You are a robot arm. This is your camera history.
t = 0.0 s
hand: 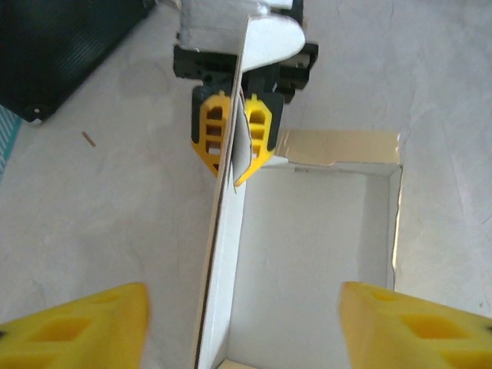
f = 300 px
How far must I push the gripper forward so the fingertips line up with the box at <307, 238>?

approx. 186 mm

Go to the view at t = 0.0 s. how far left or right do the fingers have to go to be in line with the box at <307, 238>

67 mm right

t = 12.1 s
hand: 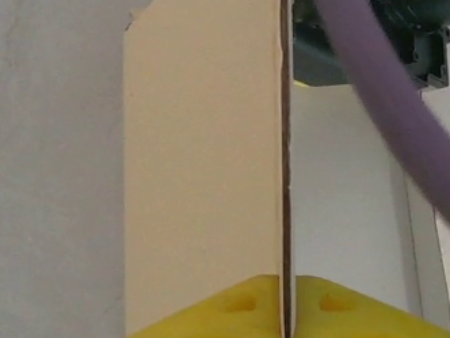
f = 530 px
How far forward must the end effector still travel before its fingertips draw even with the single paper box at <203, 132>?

approx. 55 mm

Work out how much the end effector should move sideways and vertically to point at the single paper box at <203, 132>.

22 mm left / 5 mm up

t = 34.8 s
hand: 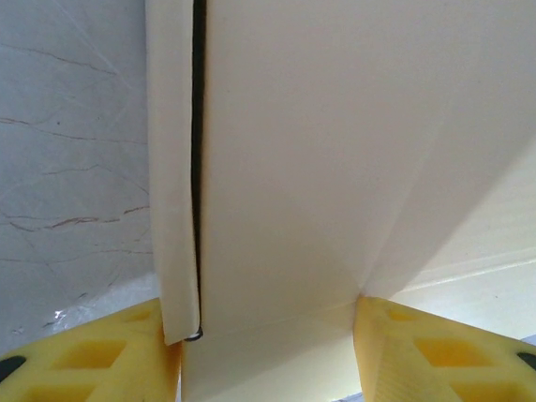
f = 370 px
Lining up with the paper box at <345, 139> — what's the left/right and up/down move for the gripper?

18 mm right / 42 mm up

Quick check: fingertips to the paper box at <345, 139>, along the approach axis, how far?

approx. 16 mm

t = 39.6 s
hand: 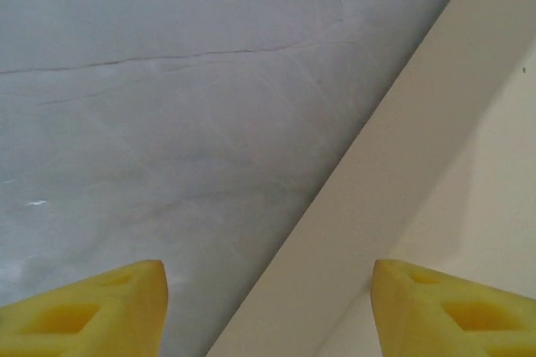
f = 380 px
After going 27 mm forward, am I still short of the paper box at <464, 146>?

nope

